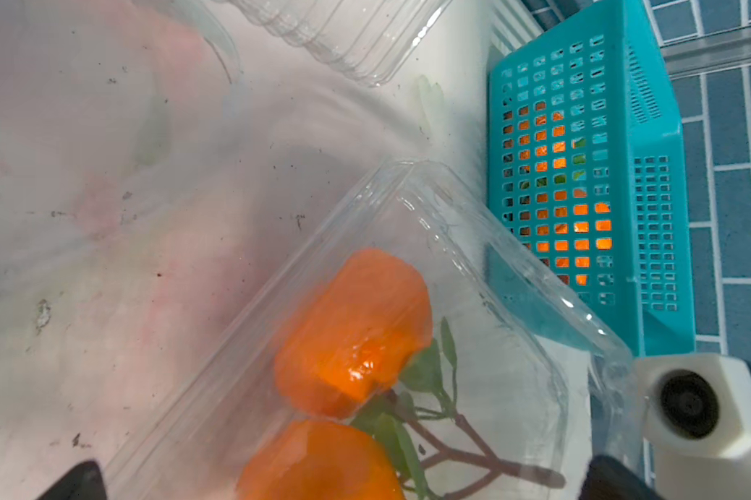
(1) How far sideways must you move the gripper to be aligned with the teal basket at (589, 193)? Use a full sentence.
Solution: Lining my fingers up with the teal basket at (589, 193) takes a sideways move of 6.1in to the right.
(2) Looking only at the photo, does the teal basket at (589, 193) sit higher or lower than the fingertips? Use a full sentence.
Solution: The teal basket at (589, 193) is higher in the photo.
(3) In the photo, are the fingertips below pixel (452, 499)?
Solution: No.
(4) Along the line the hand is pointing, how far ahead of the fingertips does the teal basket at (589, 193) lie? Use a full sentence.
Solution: The forward distance from the fingertips along the gripper's axis to the teal basket at (589, 193) is 8.4in.
